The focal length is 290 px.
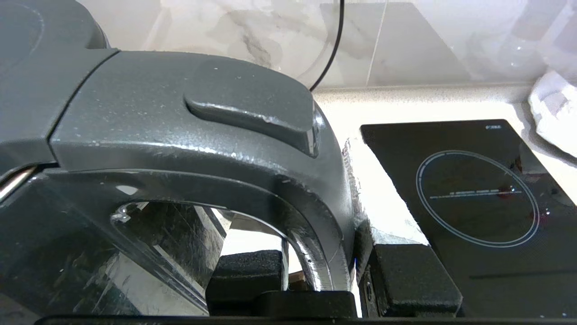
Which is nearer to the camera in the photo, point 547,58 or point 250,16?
point 250,16

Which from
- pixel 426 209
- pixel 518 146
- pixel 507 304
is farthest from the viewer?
pixel 518 146

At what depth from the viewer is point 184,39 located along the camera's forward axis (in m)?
0.492

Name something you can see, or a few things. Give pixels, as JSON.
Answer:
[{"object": "dark grey electric kettle", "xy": [180, 131]}]

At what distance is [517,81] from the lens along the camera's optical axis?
62.0 cm

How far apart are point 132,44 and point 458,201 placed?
0.596 meters

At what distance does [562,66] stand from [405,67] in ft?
1.102

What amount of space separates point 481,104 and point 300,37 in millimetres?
417

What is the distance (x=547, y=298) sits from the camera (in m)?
0.379

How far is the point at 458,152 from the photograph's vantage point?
54.0cm

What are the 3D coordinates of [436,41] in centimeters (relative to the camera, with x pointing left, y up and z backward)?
(-26.8, 22.8, -53.4)

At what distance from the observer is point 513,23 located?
51.8cm

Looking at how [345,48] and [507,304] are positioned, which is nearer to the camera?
[507,304]

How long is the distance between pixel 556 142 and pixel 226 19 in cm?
61.2

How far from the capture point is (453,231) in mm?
438

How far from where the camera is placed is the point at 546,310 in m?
0.368

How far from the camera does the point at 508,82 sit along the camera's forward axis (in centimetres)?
62.0

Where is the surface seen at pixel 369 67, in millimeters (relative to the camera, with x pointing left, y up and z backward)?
(-154, 190, -566)
